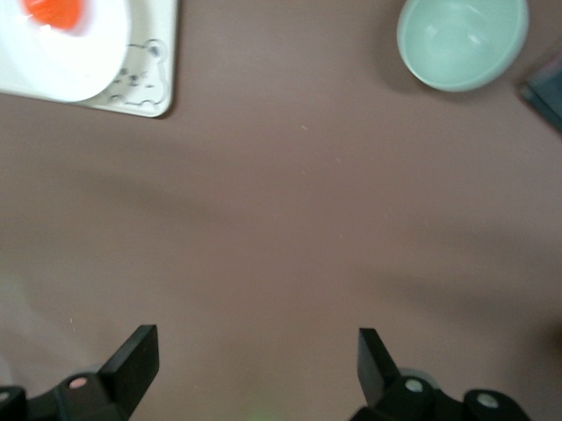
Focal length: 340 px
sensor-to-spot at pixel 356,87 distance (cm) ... 44.6
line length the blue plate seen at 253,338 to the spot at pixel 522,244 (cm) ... Not in the image
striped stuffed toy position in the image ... Striped stuffed toy not visible
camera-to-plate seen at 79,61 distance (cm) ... 53.3
